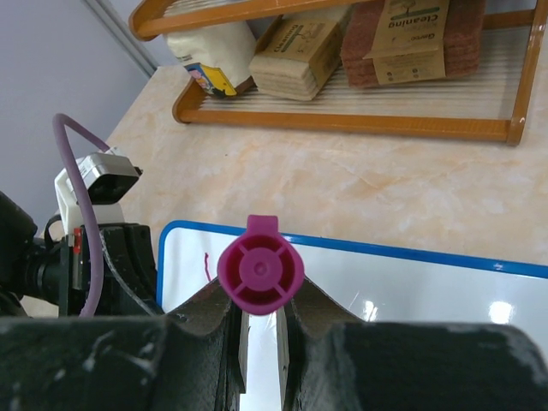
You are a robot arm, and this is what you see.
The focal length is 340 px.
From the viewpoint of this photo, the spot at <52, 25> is 24.5 inches away.
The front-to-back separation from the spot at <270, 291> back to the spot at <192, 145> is 19.1 inches.
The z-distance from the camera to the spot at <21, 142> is 24.1 inches.
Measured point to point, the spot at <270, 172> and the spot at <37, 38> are 20.6 inches apart.
